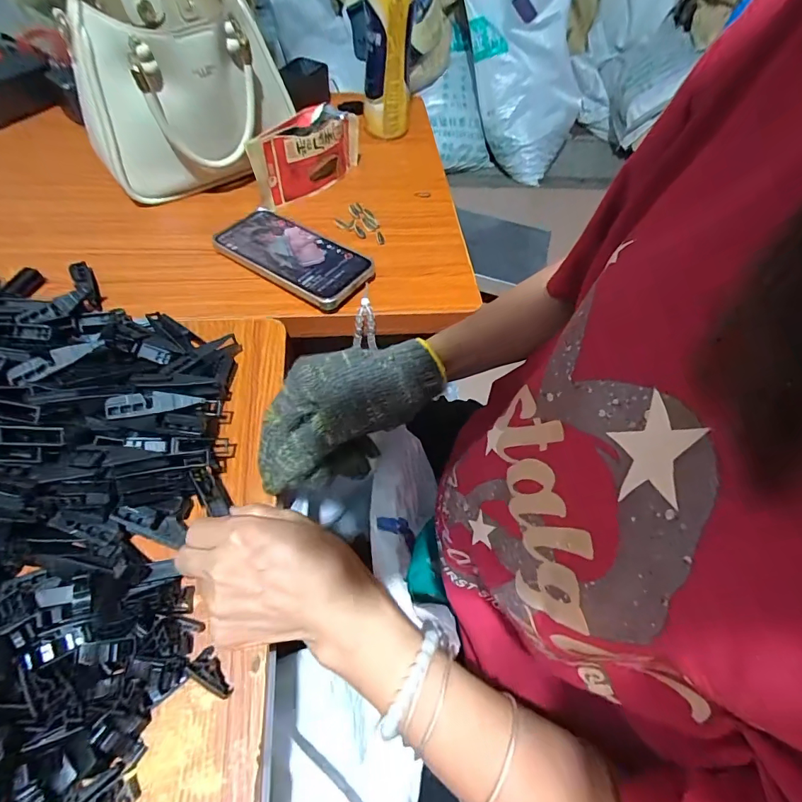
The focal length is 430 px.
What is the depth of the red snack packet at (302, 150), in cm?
51.8
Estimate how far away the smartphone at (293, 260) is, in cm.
45.8
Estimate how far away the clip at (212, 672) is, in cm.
25.8
